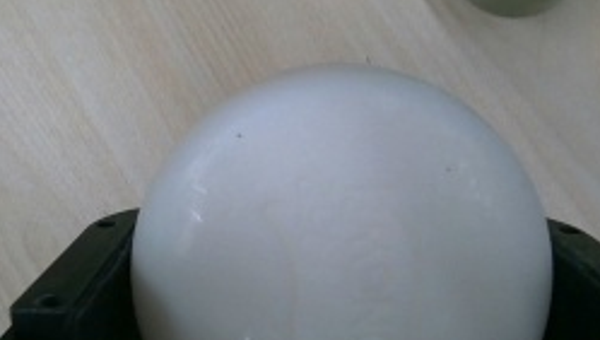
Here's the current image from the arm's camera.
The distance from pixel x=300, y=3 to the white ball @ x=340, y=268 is 0.11 meters.
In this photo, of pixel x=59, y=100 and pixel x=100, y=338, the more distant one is pixel x=59, y=100.
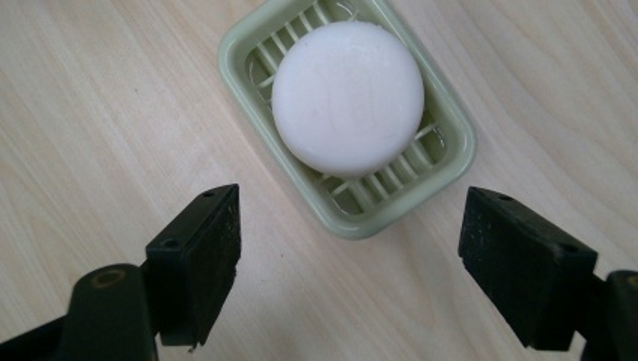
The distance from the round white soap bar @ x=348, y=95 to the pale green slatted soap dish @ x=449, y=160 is 0.06 meters.
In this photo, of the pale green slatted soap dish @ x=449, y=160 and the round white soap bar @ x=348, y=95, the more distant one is the pale green slatted soap dish.
